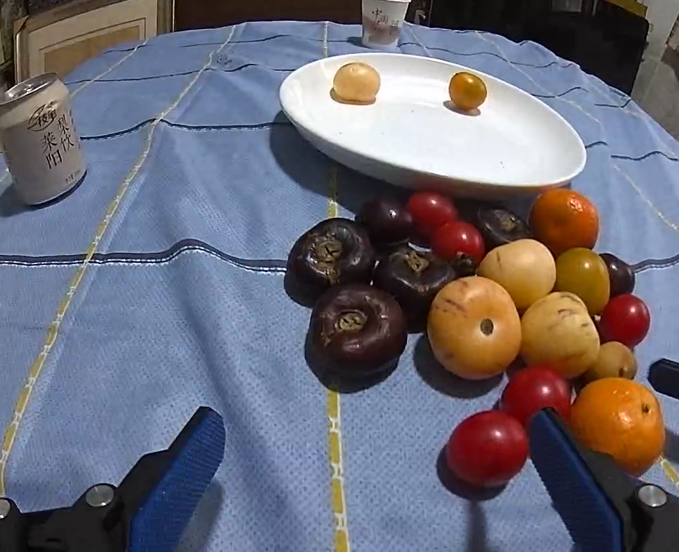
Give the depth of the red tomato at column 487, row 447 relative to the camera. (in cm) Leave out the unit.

12.5

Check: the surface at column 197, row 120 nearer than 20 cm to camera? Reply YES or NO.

NO

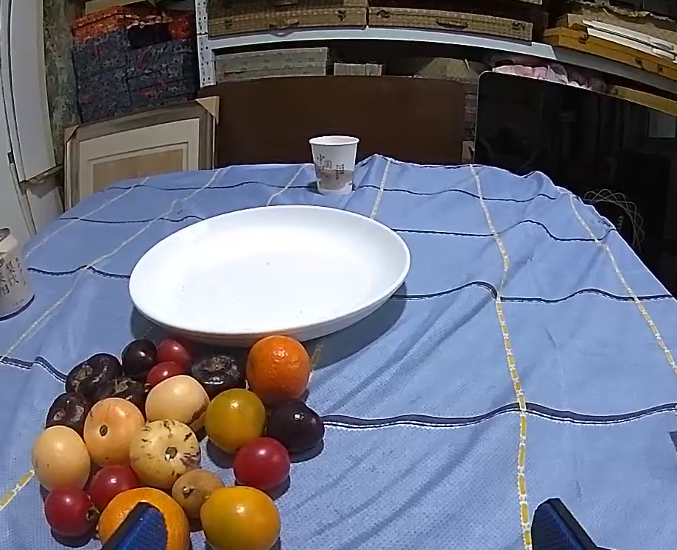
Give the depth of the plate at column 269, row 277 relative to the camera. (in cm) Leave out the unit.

43.3

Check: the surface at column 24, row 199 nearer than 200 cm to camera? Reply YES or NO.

YES

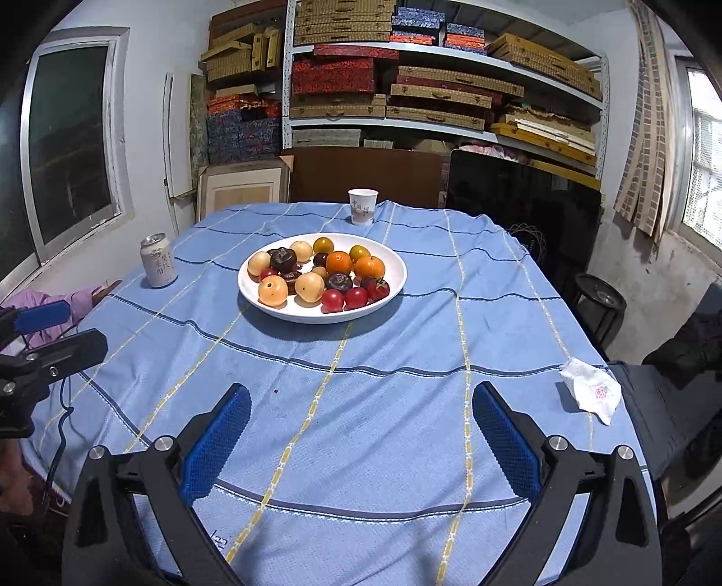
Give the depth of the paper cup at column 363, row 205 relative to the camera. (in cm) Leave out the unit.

64.1

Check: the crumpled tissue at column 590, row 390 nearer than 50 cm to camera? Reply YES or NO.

YES

